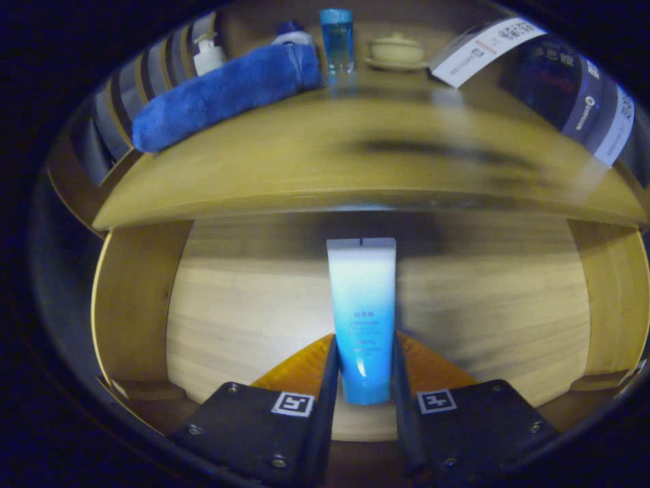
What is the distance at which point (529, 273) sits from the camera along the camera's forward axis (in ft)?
0.438

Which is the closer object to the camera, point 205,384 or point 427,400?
point 427,400

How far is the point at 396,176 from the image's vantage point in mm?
87

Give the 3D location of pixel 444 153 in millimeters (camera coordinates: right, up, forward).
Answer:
(57, 53, 91)

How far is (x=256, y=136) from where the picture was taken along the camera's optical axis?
0.124m

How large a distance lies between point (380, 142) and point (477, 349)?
0.169 m

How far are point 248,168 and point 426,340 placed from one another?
16.3 centimetres

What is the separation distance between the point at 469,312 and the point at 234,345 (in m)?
0.184

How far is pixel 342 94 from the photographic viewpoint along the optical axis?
147 millimetres

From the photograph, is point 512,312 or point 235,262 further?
point 235,262

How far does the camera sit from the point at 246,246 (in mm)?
193

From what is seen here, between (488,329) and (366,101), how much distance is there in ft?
0.719

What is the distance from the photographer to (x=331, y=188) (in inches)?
3.51

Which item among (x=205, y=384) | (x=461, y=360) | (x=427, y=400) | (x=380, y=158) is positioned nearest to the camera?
(x=427, y=400)

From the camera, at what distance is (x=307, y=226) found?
19.2 centimetres

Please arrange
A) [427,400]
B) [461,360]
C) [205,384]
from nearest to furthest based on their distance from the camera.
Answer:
1. [427,400]
2. [461,360]
3. [205,384]

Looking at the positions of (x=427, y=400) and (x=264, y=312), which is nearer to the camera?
(x=427, y=400)

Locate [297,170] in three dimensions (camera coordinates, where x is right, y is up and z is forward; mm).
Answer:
(-14, 39, 98)

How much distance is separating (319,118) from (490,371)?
0.237 meters

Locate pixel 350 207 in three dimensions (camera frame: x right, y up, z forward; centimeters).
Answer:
(1.0, 1.8, 9.3)

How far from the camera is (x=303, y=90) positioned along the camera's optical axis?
151mm

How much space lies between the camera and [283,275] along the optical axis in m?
0.175

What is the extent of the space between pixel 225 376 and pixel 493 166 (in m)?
0.244
